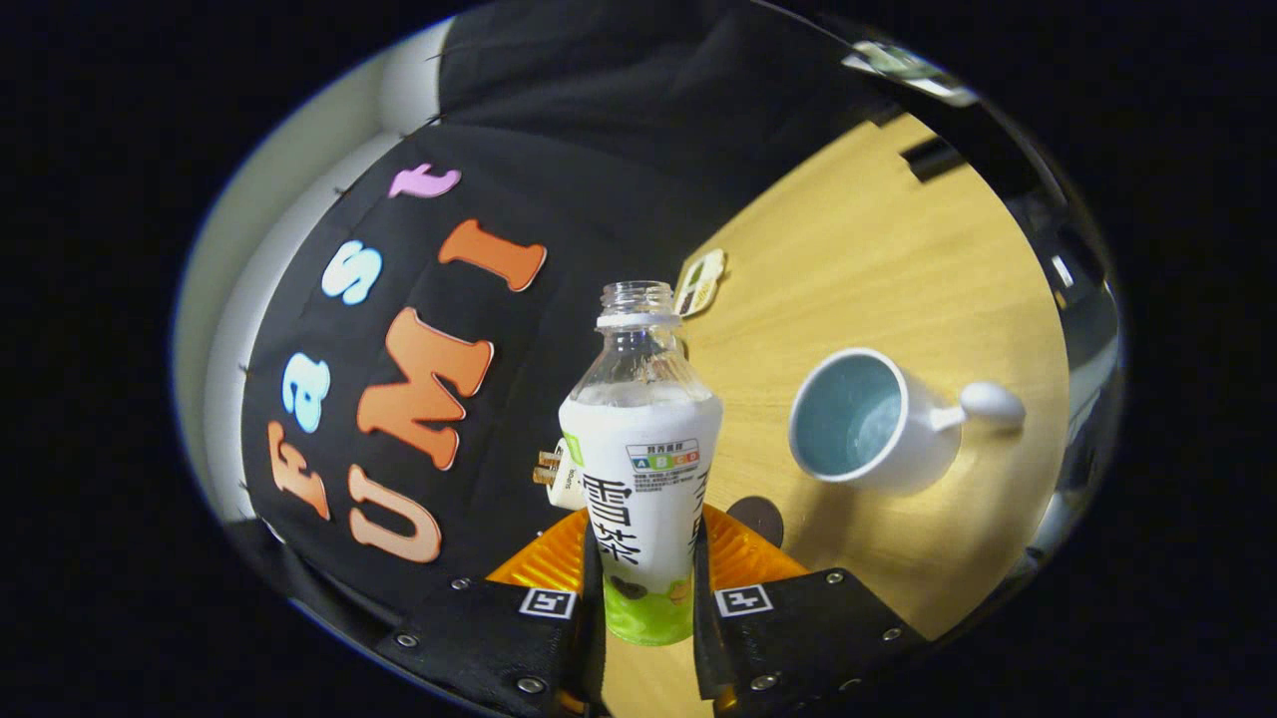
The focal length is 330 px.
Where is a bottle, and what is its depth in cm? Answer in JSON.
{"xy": [640, 412], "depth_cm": 8.6}
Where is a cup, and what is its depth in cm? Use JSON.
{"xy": [884, 455], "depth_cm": 10.9}
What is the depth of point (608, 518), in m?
0.098
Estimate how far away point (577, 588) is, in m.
0.078
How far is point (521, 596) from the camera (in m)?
0.063
